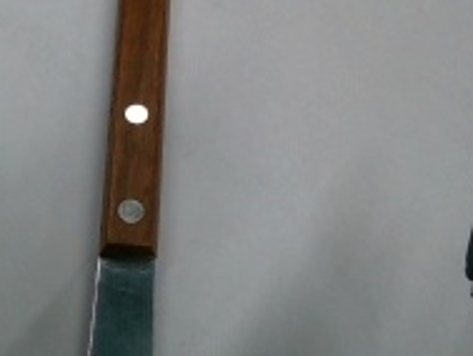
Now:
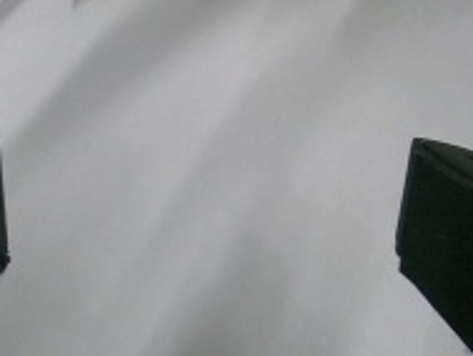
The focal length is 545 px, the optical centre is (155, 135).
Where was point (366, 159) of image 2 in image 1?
out of view
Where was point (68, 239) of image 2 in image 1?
[194, 84]
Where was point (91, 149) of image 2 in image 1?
[220, 8]
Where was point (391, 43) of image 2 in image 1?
out of view
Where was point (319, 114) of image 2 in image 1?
[463, 13]
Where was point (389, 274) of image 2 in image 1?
out of view
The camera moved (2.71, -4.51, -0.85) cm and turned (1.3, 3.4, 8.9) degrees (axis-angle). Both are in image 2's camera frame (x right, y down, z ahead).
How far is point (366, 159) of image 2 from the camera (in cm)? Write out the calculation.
Match in image 1: out of view, so can't triangulate
Estimated depth ~ 19.1 cm
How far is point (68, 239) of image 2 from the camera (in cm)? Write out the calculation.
Match in image 1: (194, 84)
Lens distortion: small
With the camera's turn undone = (194, 84) rotated by (-1.3, -3.4, -8.9) degrees = (154, 94)
Parallax in y = 94 - 239 = -145 px
Pixels from centre = 94 - 135 = -41 px
Depth = (focal length * move down - pixels from centre * move ahead) / parallax = (545 * (-4.51) - (-41) * (-0.85)) / (-145) = (-2457.95 - 34.85) / (-145) = -2492.8 / (-145) = 17.2 cm
